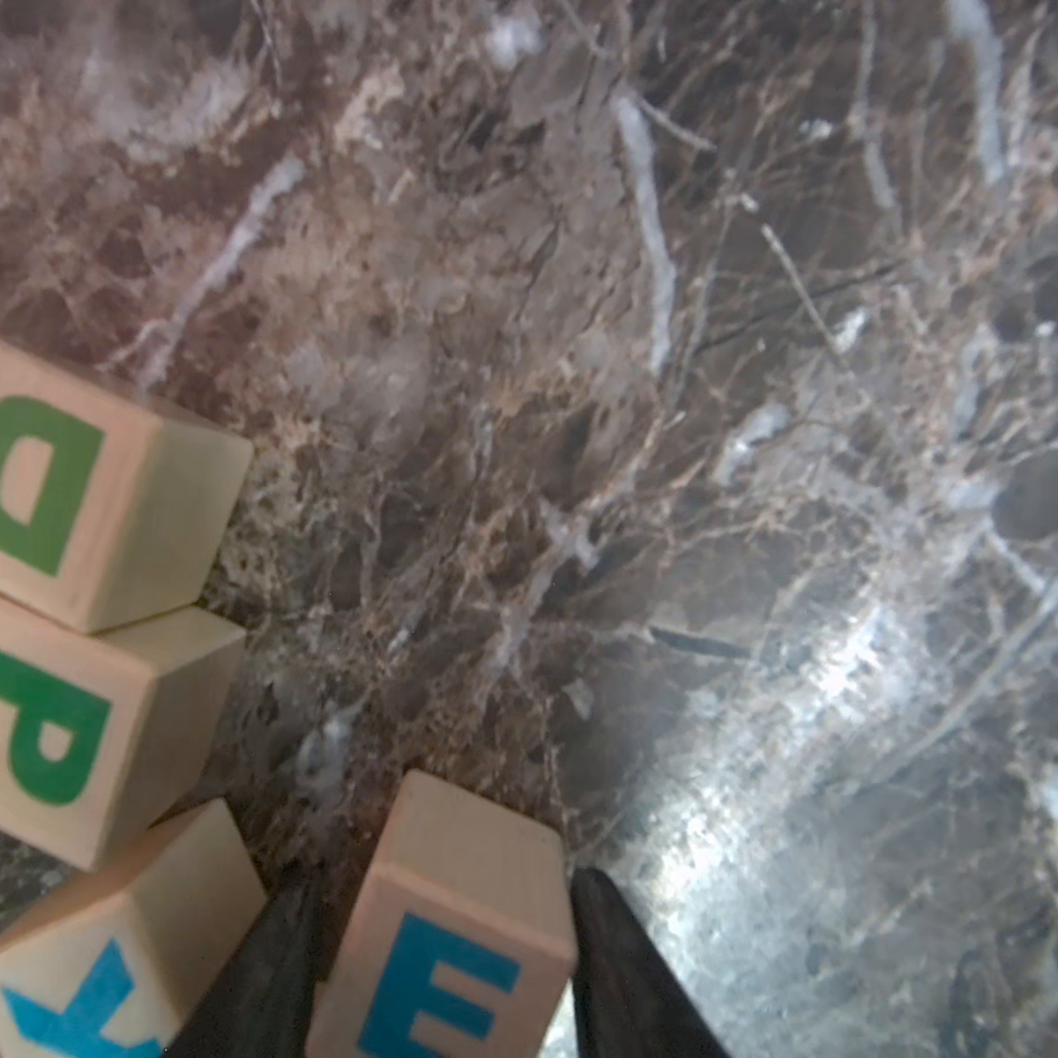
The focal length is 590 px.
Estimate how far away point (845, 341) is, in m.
0.10
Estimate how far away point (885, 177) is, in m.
0.09
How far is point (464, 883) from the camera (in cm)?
8.1
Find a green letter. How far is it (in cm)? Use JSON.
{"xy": [37, 538], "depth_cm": 8.0}
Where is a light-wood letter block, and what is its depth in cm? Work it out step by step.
Location: (455, 964)
Edges: (353, 910), (564, 987)
Size in pixels = sqrt((564 - 353)^2 + (987 - 910)^2) = 225 px
True size: about 2.9 cm
Distance = focal length * true size / size in pixels = 590 * 2.9 / 225 = 7.6 cm
